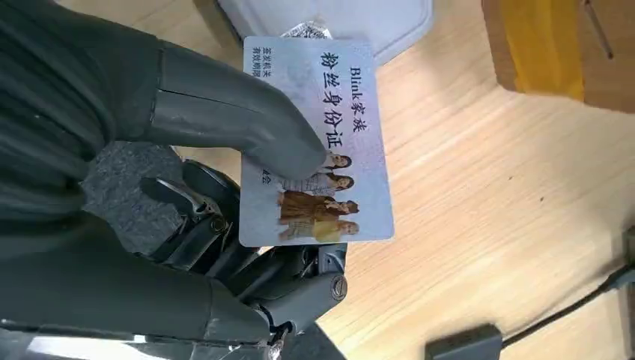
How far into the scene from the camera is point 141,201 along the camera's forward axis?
1.02 m

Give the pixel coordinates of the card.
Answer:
(346, 120)
